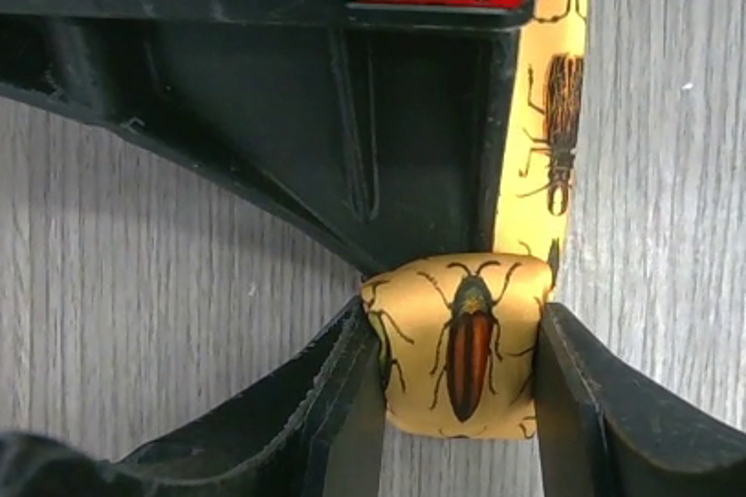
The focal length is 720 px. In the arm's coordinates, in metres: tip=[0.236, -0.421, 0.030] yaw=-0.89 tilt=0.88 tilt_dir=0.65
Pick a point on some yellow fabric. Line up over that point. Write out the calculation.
Yellow fabric: pixel (433, 310)
Spot straight below the gripper: (458, 315)
Gap right in the image ≈ -0.005 m
Gap up in the image ≈ 0.004 m
Image right, in the arm's axes = (cos(yaw), sin(yaw)) = (cos(-0.89), sin(-0.89)) = (0.629, -0.777)
Image up, in the arm's axes = (-sin(yaw), cos(yaw)) = (0.777, 0.629)
Move = gap right * image right + gap up * image up = -0.005 * (0.629, -0.777) + 0.004 * (0.777, 0.629) = (0.000, 0.006) m
Goal = tip + move = (0.236, -0.421) + (0.000, 0.006) = (0.236, -0.415) m
Distance to move = sqrt(0.000^2 + 0.006^2) = 0.006 m
Lined up to begin with (within 0.02 m)? 0.006 < 0.02, so yes
